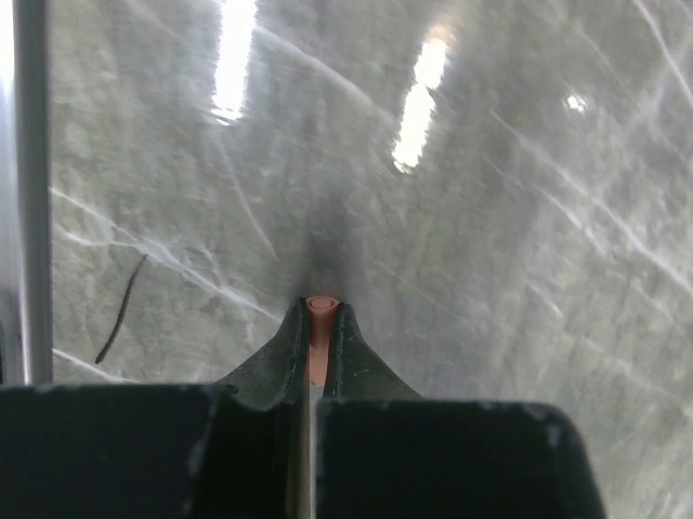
dist the spot at pixel [344, 296] to the spot at pixel [585, 332] (metres) ... 0.093
dist the spot at pixel [90, 318] to the spot at pixel [256, 185] (metres) ... 0.079
dist the spot at pixel [285, 385] to the spot at pixel [244, 116] (metres) ... 0.085
farther of the spot at pixel [244, 116] and the spot at pixel [344, 296] ... spot at pixel [344, 296]
the spot at pixel [585, 332] z-depth (metres) ... 0.161
the spot at pixel [256, 185] distance from lens (metres) ... 0.135
nearer to lens (the spot at pixel [285, 385] / the spot at pixel [649, 140]) ... spot at pixel [285, 385]
the spot at pixel [90, 318] range from camera (metres) ... 0.152
